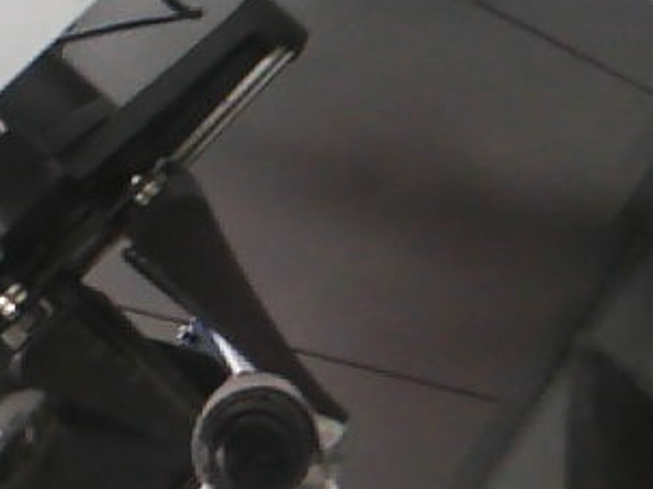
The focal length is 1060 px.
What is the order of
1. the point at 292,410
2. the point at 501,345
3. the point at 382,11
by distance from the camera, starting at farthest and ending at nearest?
the point at 501,345, the point at 382,11, the point at 292,410

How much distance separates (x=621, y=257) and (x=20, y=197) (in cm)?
113.9

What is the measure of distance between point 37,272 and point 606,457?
162mm

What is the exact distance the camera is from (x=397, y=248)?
112.2 centimetres

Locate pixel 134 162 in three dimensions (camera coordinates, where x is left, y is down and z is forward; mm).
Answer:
(45, -19, 248)

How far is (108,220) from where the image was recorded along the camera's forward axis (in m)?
0.245

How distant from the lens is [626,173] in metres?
1.205

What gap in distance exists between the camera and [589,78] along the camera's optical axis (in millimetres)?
1102

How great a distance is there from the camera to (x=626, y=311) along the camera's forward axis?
1306 millimetres

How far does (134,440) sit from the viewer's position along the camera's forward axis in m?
0.267

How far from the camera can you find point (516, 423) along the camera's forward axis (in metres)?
1.361

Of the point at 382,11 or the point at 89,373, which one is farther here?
the point at 382,11

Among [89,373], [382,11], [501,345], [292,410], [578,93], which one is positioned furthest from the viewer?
[501,345]

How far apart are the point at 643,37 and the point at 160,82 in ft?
3.110

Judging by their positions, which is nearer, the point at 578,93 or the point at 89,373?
the point at 89,373

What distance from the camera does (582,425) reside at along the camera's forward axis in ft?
0.370

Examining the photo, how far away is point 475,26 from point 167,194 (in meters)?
0.810

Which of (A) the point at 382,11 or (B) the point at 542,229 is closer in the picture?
(A) the point at 382,11

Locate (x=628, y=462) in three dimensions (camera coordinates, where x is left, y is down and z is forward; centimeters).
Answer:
(-2.8, 2.0, 10.0)

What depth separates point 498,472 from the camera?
1.386m

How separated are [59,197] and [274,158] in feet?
2.534

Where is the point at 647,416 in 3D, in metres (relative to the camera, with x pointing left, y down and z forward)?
(-0.030, 0.016, 0.102)

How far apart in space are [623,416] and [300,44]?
178 millimetres
